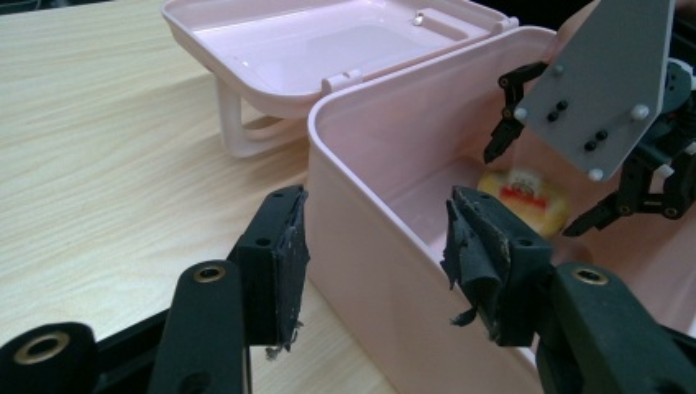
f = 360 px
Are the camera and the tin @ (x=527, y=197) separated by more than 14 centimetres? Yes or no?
Yes.

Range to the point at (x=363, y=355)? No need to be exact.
22 centimetres.

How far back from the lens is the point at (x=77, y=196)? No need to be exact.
25 centimetres.

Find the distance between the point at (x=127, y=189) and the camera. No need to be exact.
26 centimetres.

